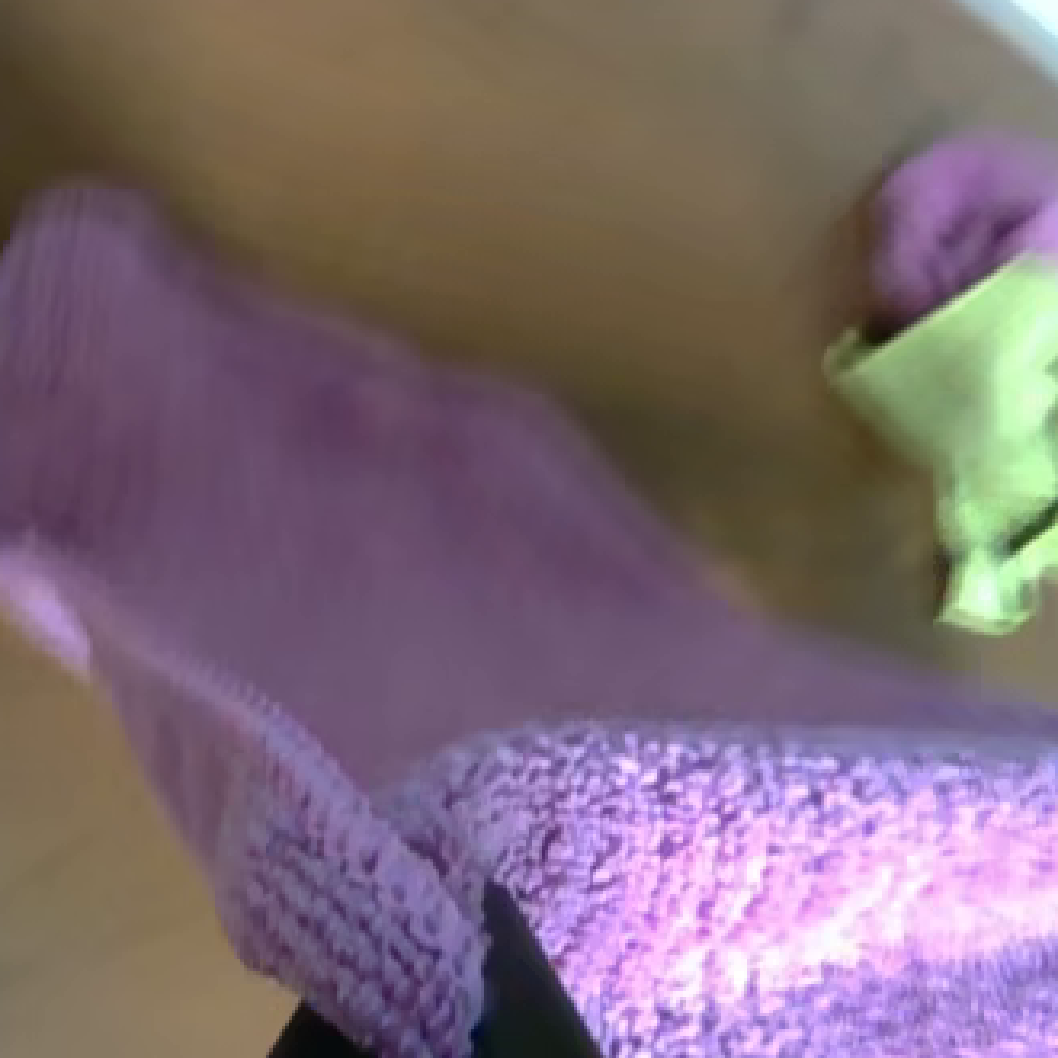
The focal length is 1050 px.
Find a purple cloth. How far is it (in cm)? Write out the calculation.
Pixel: (985, 197)
Edges: (941, 141), (989, 274)
Span in pixels = sqrt((989 - 941)^2 + (274 - 141)^2) = 141 px
True span ≈ 7.0 cm
Distance from the camera = focal length * true span / span in pixels = 1050 * 7.0 / 141 = 52.1 cm
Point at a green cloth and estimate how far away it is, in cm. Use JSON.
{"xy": [985, 389], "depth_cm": 48.2}
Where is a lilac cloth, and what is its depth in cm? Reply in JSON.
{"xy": [908, 899], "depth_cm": 15.3}
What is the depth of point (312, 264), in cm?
29.3
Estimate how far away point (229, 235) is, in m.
0.276
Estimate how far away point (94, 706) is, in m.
0.248
